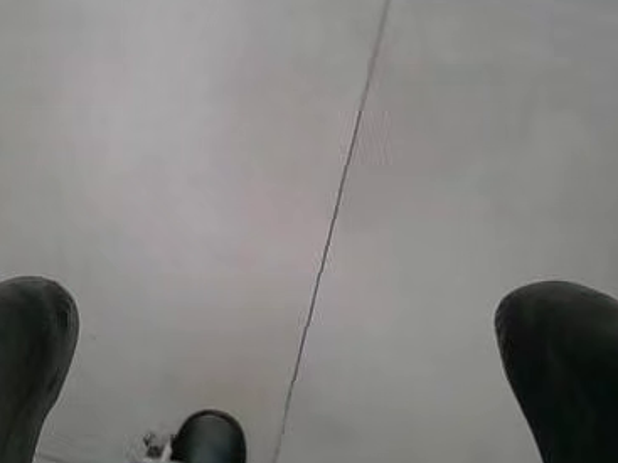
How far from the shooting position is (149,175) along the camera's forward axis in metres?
0.652

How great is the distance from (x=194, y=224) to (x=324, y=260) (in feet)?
0.425

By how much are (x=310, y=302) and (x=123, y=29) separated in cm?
33.2

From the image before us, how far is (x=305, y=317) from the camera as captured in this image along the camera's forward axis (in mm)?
649

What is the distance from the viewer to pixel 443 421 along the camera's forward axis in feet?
2.135

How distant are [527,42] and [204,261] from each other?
386 millimetres

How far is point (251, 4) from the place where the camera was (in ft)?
2.239

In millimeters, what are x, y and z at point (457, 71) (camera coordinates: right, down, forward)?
(144, -158, 689)

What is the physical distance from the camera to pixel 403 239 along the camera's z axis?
665 mm

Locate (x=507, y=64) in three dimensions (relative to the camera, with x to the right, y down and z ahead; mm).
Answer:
(194, -165, 694)

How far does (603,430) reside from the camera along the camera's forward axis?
79 millimetres

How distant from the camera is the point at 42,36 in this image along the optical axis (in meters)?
0.663

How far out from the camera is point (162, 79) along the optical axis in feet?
2.186

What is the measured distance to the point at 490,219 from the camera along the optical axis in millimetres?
675

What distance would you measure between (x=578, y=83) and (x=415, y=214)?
209mm

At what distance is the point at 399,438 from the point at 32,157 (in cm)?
44.7

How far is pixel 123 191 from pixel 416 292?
0.983ft

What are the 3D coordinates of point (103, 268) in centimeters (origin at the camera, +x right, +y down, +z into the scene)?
(-19.9, 3.6, 63.8)
